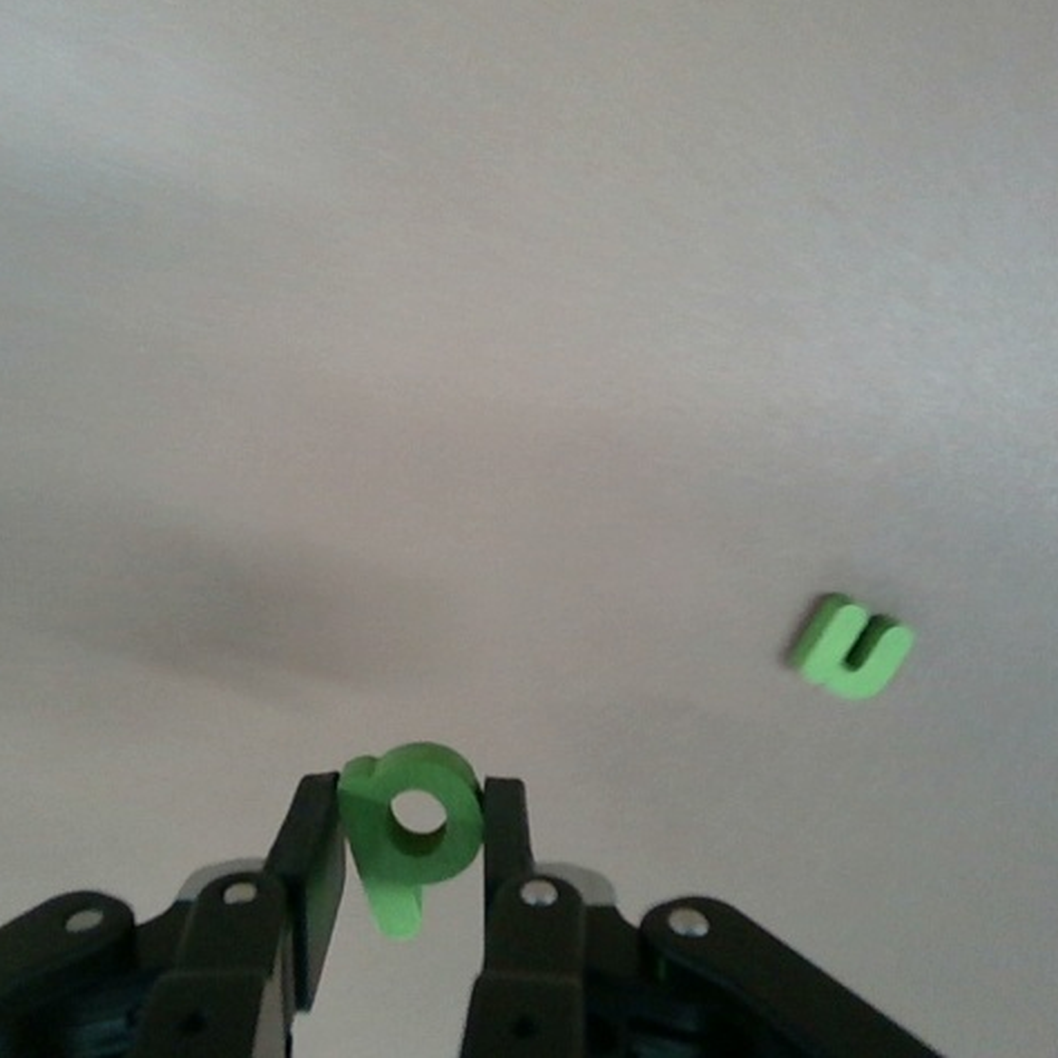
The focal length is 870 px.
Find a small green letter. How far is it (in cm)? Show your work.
Pixel: (851, 655)
Edge pixels: (806, 628), (896, 673)
Size in pixels = √((896 − 806)² + (673 − 628)²) = 101 px
True size ≈ 2.7 cm
Depth = focal length × true size / size in pixels = 870 × 2.7 / 101 = 23.3 cm
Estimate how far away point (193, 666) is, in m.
0.240
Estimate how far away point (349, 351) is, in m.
0.216
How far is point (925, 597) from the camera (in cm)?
23.1
